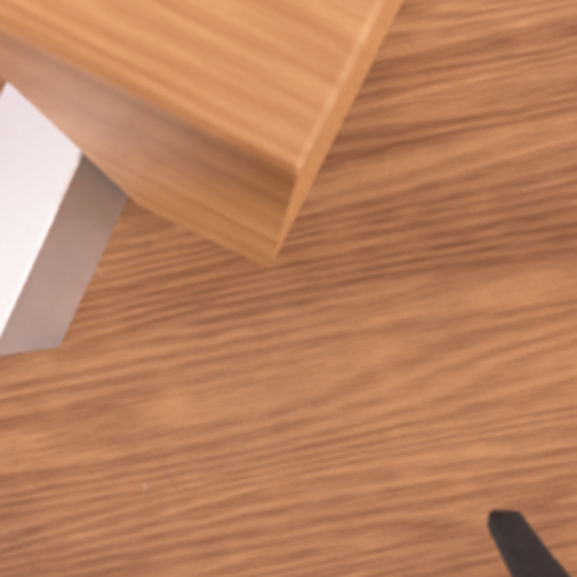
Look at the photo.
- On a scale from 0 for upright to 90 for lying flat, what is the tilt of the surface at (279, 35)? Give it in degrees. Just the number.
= 90
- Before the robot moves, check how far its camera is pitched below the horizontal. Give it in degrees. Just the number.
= 87
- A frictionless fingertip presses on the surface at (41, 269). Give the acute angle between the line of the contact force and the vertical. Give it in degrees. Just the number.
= 89
